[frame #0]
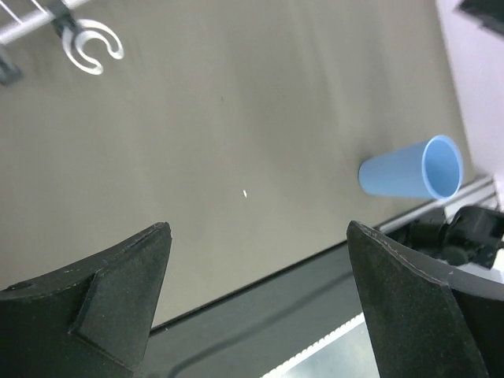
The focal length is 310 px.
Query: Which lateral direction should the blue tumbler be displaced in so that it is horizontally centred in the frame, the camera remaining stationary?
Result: left
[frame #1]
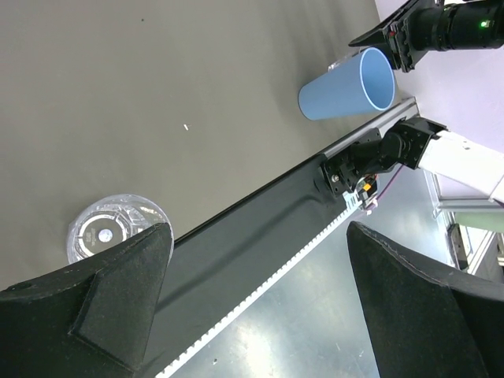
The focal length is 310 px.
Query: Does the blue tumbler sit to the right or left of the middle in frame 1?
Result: right
